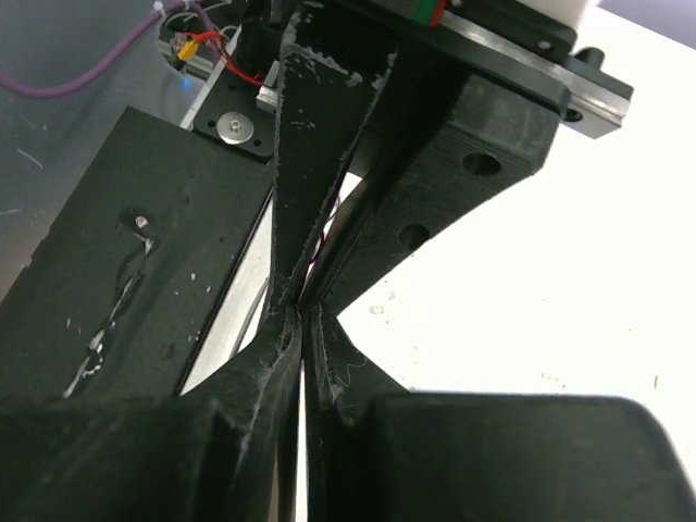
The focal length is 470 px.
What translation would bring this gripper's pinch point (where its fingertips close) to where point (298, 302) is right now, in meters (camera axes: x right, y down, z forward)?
(-0.002, -0.004, 0.003)

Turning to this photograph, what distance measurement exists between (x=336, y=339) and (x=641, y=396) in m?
0.38

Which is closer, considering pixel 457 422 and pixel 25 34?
pixel 457 422

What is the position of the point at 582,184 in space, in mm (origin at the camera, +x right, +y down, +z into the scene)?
(217, -71, 453)

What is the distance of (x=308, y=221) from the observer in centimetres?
12.8

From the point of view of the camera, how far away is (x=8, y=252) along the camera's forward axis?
0.31 m

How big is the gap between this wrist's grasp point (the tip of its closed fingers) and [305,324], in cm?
0.5

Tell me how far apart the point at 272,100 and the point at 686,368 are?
1.349 feet

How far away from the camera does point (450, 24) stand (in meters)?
0.09

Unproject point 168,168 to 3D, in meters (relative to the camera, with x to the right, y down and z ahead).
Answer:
(-0.142, -0.073, 0.362)

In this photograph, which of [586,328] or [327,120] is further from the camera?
[586,328]

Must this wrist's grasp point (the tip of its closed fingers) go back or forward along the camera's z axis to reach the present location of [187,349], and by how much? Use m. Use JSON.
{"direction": "forward", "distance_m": 0.176}

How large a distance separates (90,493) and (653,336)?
47.5 cm

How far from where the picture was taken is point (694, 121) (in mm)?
514

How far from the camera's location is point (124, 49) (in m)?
0.38

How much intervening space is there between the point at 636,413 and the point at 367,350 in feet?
1.06

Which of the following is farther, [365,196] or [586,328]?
[586,328]

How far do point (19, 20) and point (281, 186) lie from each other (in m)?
0.41

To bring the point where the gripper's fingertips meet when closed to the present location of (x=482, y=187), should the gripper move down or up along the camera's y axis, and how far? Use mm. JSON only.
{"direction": "up", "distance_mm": 34}

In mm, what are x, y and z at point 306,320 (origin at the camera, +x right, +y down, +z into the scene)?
(-13, 18, 146)

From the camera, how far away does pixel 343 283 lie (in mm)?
142

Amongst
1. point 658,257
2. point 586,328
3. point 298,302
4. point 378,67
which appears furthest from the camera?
point 658,257

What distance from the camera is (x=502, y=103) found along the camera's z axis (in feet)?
0.30

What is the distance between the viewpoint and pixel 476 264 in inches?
15.72

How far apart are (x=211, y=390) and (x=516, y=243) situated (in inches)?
14.81

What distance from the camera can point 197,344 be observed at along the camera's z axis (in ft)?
1.07

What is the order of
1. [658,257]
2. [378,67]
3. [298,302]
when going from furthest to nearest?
[658,257]
[298,302]
[378,67]
